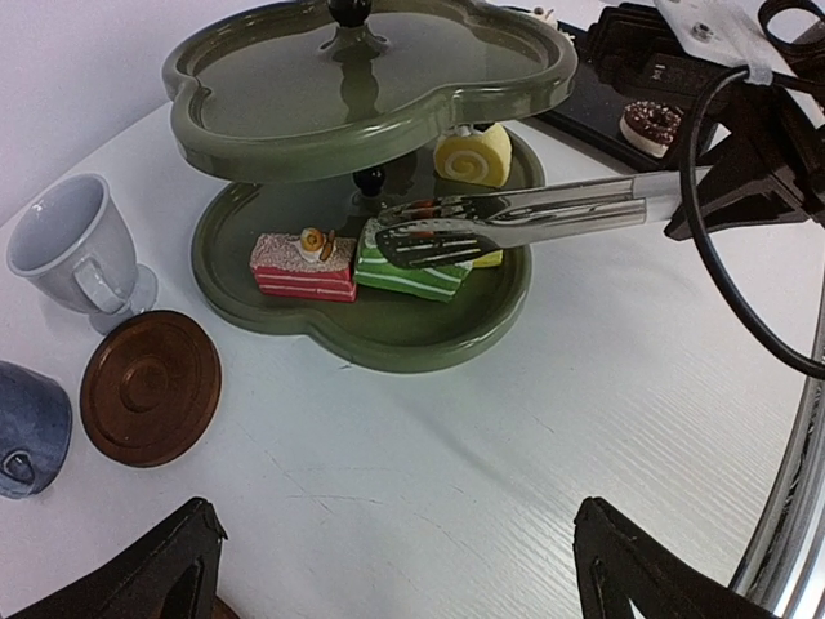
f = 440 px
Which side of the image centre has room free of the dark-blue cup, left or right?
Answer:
right
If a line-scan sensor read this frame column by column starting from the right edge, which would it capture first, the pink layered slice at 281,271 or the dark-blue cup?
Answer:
the pink layered slice
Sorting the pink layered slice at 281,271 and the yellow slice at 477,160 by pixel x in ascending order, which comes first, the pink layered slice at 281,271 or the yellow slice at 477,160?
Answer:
the pink layered slice
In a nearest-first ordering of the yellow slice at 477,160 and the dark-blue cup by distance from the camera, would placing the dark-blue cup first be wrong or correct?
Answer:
correct
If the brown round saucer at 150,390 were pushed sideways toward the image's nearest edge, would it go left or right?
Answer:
left
